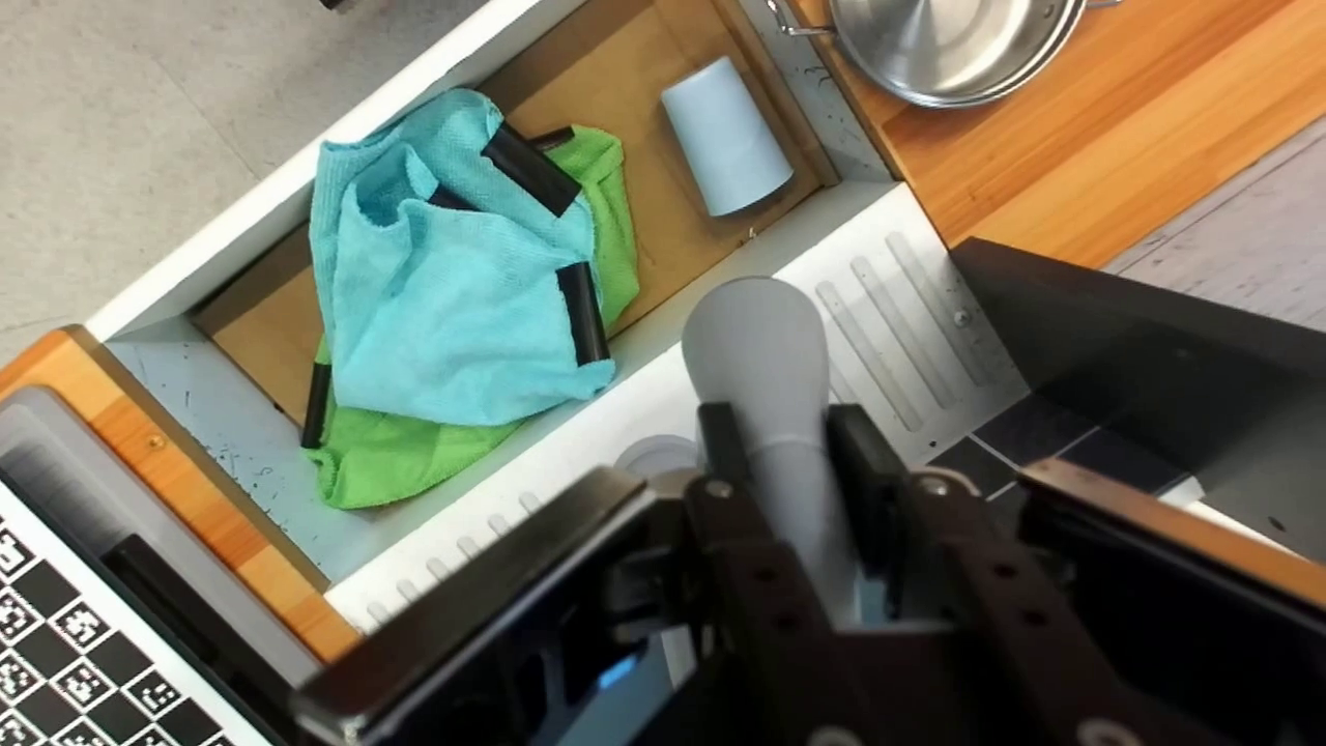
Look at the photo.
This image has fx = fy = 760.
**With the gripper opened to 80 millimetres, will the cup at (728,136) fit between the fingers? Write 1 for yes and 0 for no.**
1

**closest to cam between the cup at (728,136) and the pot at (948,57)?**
pot

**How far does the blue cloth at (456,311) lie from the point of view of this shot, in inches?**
14.5

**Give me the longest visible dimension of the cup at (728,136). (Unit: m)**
0.066

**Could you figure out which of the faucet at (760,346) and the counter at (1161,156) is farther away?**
counter

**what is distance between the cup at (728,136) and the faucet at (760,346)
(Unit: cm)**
21.4

